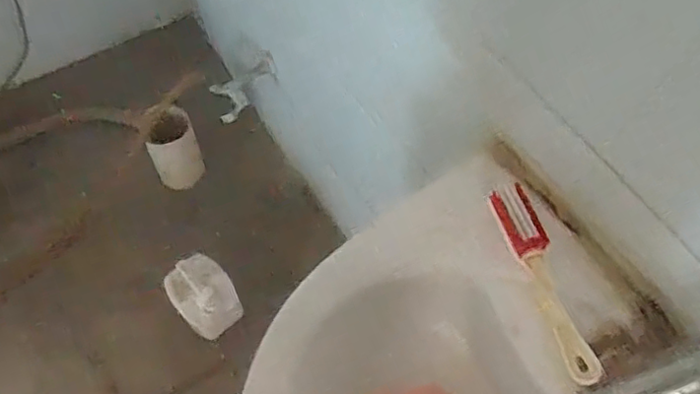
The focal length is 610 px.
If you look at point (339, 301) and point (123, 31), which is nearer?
point (339, 301)

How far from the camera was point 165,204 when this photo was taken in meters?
1.44

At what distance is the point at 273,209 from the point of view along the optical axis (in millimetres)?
1493

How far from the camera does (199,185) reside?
144.2 centimetres

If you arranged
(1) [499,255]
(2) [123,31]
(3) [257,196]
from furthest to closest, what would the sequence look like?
(3) [257,196]
(2) [123,31]
(1) [499,255]

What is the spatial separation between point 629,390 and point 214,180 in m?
1.26

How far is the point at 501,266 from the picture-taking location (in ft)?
1.92

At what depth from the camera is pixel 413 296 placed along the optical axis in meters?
0.59

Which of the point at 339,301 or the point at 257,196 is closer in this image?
the point at 339,301

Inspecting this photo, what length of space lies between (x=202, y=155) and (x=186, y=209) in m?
0.14

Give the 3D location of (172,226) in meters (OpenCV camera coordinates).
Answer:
(-0.428, 0.070, 1.456)

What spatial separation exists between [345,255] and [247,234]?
3.030 feet

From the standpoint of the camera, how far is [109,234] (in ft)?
4.66

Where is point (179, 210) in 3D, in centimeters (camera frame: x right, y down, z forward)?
(-40.8, 3.2, 145.1)

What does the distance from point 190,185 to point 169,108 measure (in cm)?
18.9

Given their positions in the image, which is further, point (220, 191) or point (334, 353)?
point (220, 191)

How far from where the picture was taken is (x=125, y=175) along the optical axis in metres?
1.40

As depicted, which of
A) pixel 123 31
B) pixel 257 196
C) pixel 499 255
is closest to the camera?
pixel 499 255

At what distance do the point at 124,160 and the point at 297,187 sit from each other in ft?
1.33

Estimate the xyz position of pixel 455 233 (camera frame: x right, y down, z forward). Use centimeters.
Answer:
(10.5, 3.7, 59.9)

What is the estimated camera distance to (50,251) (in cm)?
138.1

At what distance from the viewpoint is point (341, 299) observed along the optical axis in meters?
0.60

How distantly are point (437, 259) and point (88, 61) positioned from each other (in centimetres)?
114.5
